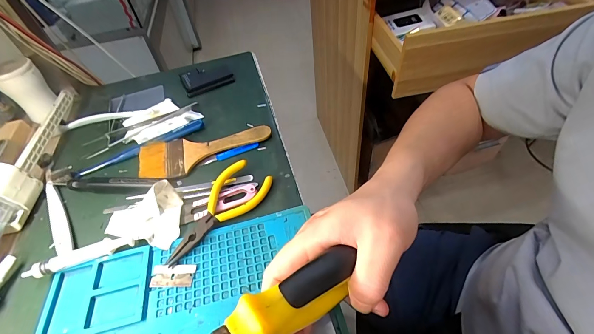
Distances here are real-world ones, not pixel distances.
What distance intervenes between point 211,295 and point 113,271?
10.1 cm

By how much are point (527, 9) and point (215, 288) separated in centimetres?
88.0

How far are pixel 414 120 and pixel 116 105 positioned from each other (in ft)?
1.48

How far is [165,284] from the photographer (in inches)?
10.17

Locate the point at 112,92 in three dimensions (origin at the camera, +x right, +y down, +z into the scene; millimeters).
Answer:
(-305, -123, 479)

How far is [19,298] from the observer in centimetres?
26.9

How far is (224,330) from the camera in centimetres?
14.4

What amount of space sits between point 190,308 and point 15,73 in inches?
16.18

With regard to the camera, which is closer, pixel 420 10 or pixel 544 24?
pixel 544 24

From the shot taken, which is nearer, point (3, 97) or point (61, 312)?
point (61, 312)

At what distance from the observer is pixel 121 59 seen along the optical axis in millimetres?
1057

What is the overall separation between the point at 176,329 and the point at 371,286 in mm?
165

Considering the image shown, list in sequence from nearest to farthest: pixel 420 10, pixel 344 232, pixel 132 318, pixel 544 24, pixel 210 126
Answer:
1. pixel 344 232
2. pixel 132 318
3. pixel 210 126
4. pixel 544 24
5. pixel 420 10

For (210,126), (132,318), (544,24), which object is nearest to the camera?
(132,318)

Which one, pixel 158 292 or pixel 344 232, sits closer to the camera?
pixel 344 232

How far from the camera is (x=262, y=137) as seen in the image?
360 mm

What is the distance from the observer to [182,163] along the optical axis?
34.7 cm

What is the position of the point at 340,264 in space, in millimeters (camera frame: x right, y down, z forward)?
(27, 61, 182)

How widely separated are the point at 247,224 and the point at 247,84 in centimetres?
25.4

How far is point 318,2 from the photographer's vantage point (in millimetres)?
774

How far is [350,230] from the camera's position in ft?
0.62

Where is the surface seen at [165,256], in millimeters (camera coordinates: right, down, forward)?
(-126, 85, 276)

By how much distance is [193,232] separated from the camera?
0.28m
